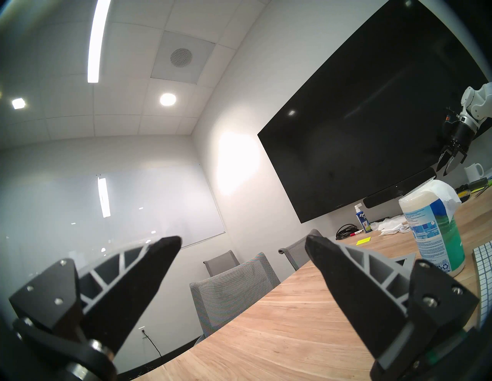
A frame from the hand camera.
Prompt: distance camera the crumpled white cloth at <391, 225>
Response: around 97.3 cm

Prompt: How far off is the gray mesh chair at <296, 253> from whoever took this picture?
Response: around 117.5 cm

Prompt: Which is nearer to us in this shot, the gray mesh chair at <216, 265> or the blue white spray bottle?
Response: the blue white spray bottle

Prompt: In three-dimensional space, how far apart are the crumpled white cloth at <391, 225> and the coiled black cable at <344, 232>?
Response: around 44.0 cm

